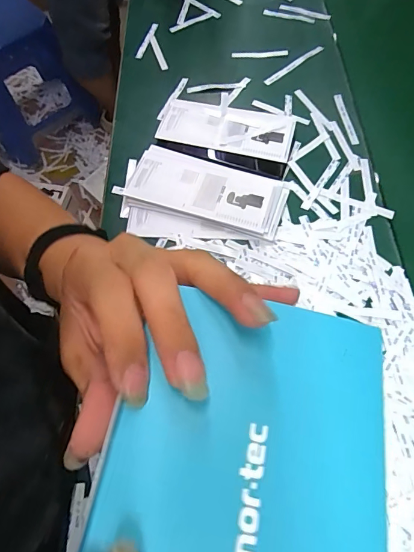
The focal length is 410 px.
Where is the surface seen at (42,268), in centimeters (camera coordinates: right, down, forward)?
(-12.8, -0.9, 32.0)

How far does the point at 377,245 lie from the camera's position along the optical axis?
478 millimetres

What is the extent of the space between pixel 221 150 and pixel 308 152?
0.384 ft

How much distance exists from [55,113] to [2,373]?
151.4 cm

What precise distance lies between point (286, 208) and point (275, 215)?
0.019 m

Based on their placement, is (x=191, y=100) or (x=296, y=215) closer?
(x=296, y=215)

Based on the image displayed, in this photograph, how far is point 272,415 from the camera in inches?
7.14

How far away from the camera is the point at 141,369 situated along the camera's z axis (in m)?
0.180

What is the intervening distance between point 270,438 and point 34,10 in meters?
1.429

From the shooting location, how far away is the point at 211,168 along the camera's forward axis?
0.509m

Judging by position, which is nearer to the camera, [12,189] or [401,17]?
[12,189]

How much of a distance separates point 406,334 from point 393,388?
0.056 metres

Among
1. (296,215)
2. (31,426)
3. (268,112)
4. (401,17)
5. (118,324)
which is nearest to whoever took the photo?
(118,324)

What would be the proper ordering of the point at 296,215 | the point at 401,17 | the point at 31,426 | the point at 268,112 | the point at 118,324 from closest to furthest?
1. the point at 118,324
2. the point at 31,426
3. the point at 296,215
4. the point at 268,112
5. the point at 401,17

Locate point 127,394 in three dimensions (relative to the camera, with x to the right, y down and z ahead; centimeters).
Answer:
(-3.3, 4.6, 17.7)

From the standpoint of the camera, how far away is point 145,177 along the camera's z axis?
51.1 cm

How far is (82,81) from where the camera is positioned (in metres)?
1.256

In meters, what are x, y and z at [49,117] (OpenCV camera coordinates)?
(-0.655, -0.666, 1.584)

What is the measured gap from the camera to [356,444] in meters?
0.178

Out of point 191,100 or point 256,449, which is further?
point 191,100

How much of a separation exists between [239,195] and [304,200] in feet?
0.266

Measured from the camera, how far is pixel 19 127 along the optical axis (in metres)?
1.311

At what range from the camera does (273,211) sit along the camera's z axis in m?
0.493
